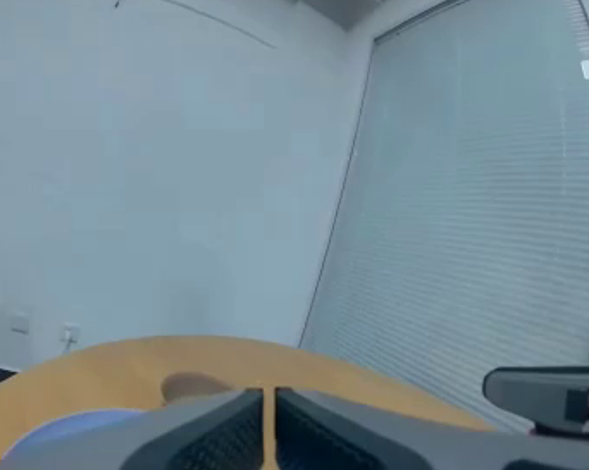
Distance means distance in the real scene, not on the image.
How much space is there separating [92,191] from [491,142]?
151.6 centimetres

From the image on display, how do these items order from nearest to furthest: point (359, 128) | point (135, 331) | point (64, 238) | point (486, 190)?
point (486, 190) < point (64, 238) < point (135, 331) < point (359, 128)

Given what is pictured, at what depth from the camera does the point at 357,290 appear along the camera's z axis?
3.379ft

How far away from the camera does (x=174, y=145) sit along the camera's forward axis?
43.49 inches

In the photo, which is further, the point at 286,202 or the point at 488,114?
the point at 286,202

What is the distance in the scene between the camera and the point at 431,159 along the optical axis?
0.91 meters

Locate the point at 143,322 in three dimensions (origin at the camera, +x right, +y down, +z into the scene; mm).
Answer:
(-720, 413, 1069)

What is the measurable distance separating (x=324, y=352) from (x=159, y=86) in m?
1.43

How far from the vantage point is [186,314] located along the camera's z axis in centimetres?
117.2

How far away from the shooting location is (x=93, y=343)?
3.100 ft

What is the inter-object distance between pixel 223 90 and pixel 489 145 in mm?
1159

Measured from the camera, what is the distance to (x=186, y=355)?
0.48 m

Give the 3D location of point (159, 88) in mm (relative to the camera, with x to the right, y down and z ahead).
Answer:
(-607, -702, 1048)

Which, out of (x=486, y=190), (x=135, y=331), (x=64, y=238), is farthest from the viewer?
(x=135, y=331)

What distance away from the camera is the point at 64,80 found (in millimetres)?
823

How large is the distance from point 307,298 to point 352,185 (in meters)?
0.59

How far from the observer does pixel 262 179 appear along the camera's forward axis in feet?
4.36

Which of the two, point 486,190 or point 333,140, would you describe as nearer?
point 486,190

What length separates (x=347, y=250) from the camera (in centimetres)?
114.0

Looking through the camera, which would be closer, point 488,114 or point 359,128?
point 488,114

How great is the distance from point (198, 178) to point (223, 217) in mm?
222

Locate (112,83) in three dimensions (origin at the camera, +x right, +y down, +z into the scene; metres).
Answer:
(-0.792, -0.715, 0.938)

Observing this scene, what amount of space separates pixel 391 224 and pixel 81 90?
4.727 ft
